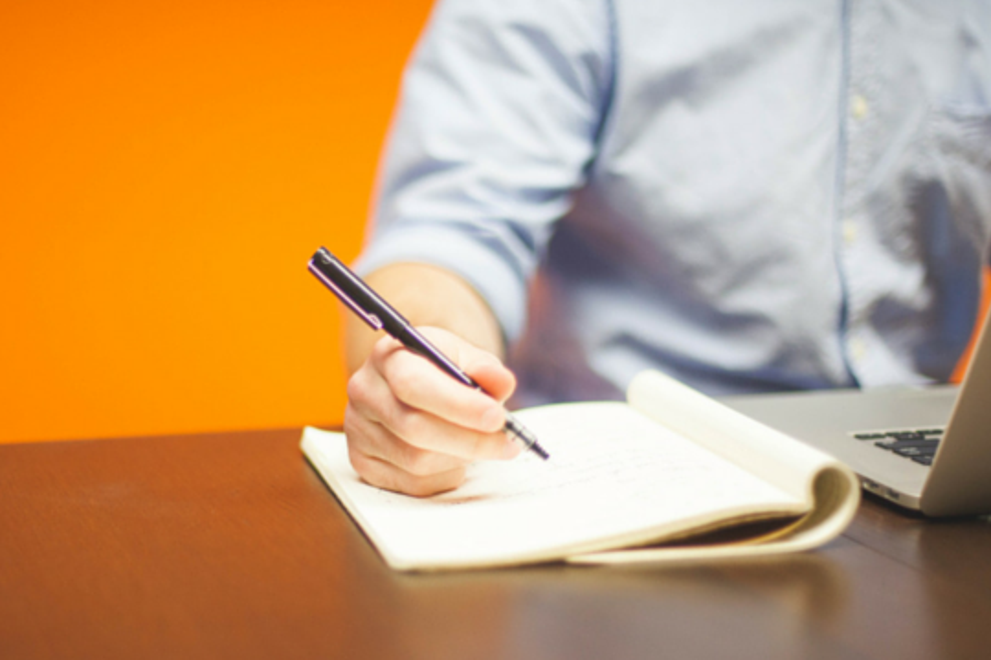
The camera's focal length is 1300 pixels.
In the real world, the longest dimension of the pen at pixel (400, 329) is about 5.8 inches.
